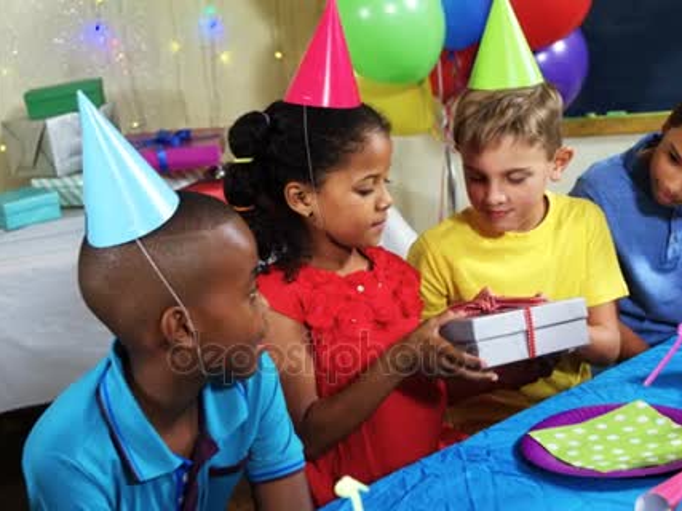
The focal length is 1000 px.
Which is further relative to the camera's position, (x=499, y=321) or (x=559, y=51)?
(x=559, y=51)

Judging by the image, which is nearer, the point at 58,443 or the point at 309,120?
the point at 58,443

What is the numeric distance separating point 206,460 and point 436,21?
1414 mm

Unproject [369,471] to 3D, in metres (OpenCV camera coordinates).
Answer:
(0.04, 0.34, 1.55)

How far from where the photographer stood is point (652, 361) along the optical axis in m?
1.42

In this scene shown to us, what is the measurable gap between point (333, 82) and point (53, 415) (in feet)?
2.00

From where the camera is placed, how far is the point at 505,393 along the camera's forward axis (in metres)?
1.65

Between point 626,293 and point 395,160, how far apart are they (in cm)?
159

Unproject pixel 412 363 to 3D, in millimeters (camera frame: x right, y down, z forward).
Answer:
(101, 152, 1407)

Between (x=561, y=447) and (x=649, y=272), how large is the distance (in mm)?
762

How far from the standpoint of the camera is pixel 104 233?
1.02 meters

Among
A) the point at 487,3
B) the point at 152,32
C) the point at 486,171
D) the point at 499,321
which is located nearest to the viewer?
the point at 499,321

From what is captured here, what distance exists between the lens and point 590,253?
1.67 meters

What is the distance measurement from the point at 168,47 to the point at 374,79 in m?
0.77

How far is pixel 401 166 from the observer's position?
10.4 ft

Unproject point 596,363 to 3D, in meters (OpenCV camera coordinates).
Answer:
(0.42, 0.18, 1.65)

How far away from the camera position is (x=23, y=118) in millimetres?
2580

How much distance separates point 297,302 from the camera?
147 cm

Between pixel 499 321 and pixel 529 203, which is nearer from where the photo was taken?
pixel 499 321

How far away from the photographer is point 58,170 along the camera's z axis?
2.49 m

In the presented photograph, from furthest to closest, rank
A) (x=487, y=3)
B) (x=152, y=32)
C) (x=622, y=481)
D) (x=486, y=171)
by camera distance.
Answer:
(x=152, y=32), (x=487, y=3), (x=486, y=171), (x=622, y=481)

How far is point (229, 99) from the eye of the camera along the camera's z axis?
9.84 feet

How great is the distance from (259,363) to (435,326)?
259 millimetres
